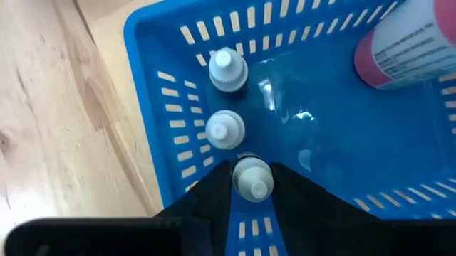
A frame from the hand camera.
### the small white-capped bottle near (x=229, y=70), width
It measures about 16 millimetres.

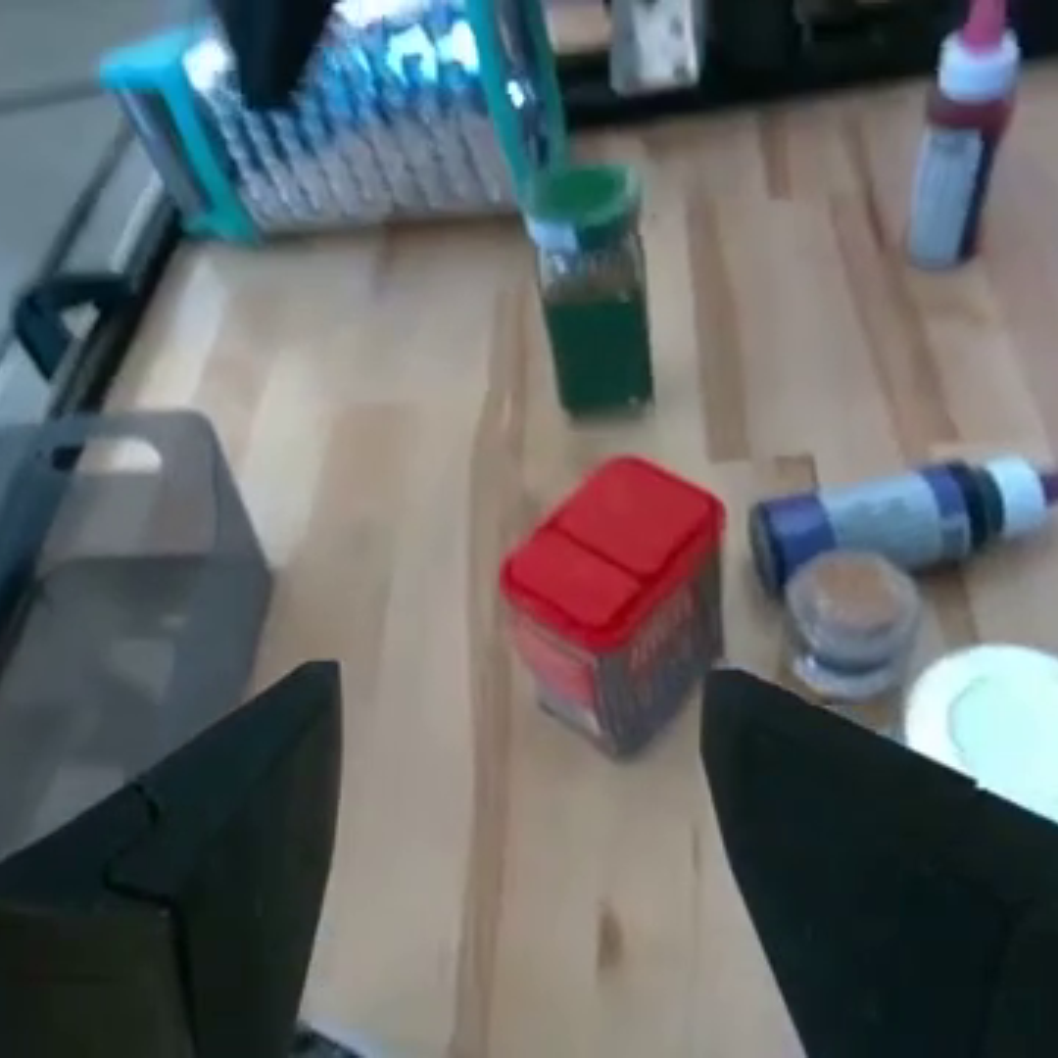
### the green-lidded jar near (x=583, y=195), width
It measures about 40 millimetres.

